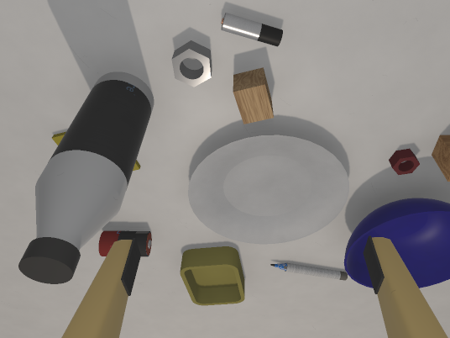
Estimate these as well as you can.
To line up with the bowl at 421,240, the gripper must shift right.
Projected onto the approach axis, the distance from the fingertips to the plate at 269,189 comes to 226mm.
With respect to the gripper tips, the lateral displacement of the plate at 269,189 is 26mm to the right.
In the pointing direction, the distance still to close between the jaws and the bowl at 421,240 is 226mm.
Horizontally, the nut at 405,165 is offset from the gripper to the right.
